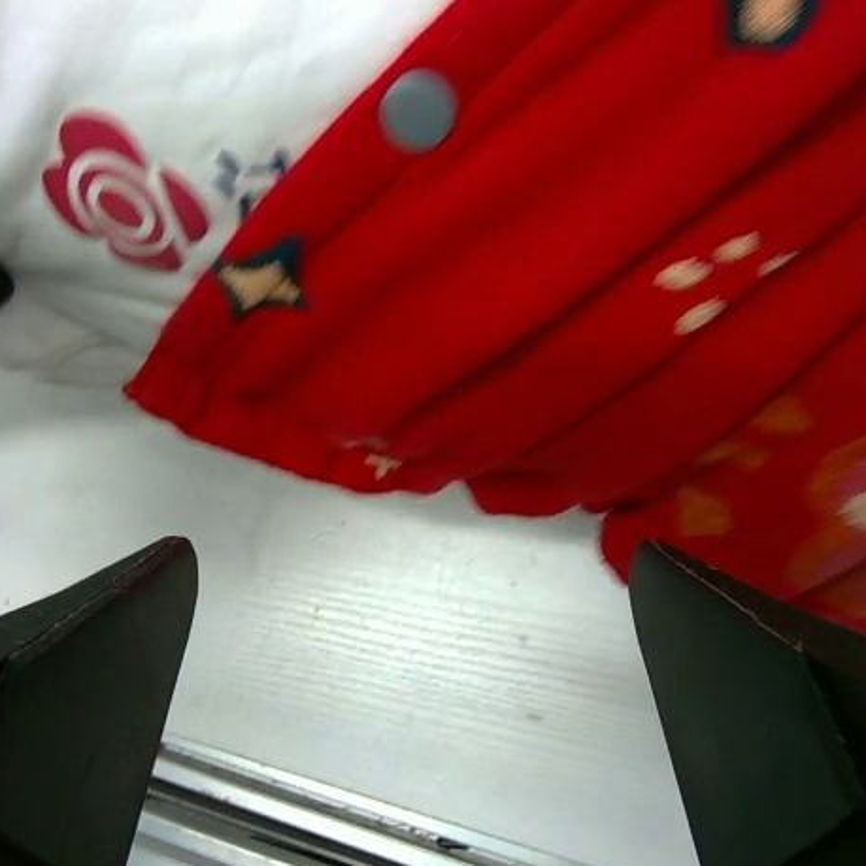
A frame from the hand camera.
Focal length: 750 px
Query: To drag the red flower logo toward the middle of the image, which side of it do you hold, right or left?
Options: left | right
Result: right
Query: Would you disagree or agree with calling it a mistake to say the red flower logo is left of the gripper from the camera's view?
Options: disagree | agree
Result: disagree
